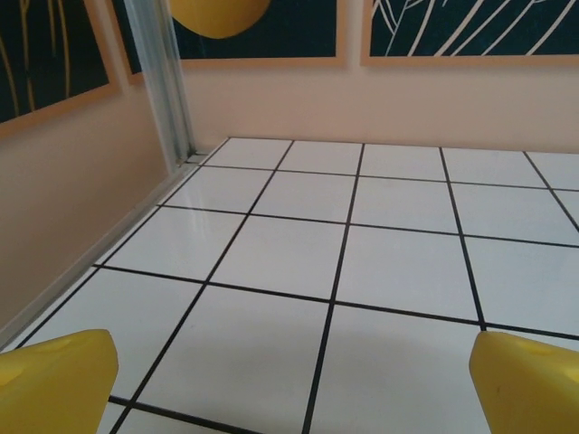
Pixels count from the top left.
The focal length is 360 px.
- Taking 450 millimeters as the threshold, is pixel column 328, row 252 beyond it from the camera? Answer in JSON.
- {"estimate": false}
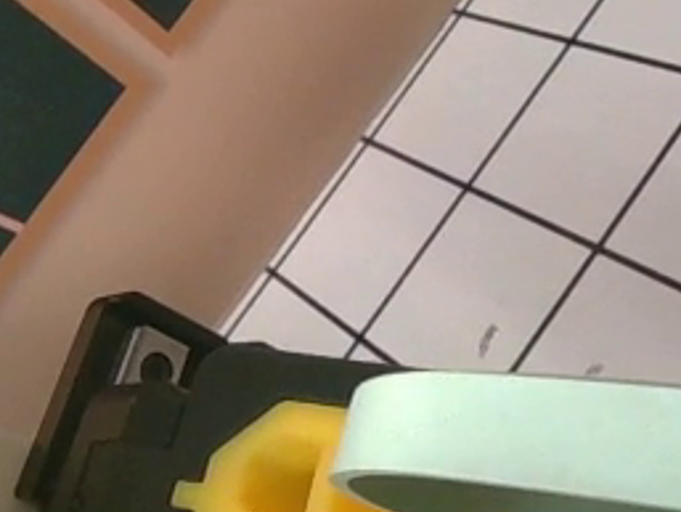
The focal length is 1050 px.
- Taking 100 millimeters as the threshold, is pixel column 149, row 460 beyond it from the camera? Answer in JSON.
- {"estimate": true}
